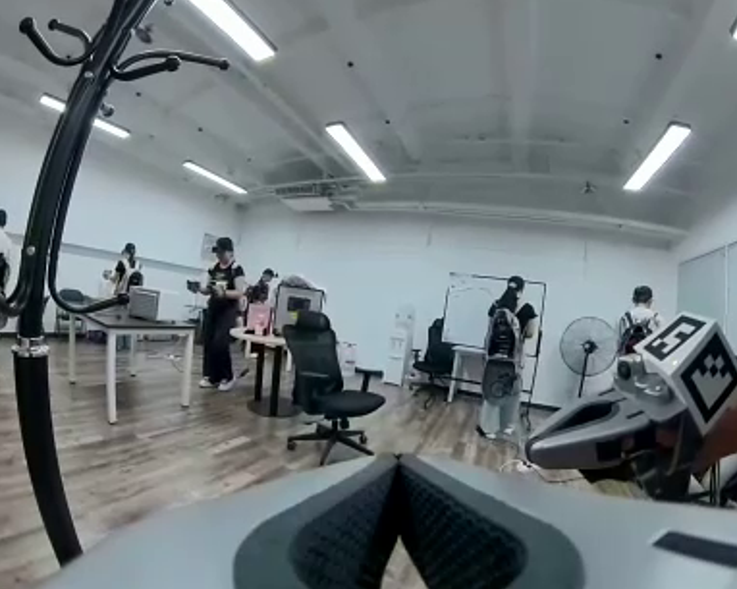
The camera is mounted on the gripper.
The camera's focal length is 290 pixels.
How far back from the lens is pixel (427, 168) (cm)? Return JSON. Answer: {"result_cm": 447.6}
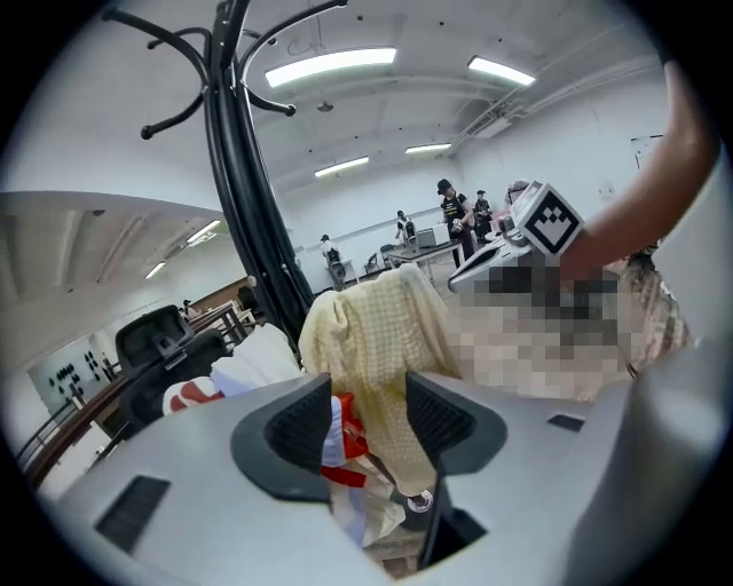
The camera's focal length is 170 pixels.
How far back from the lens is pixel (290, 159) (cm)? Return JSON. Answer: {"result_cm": 302.6}
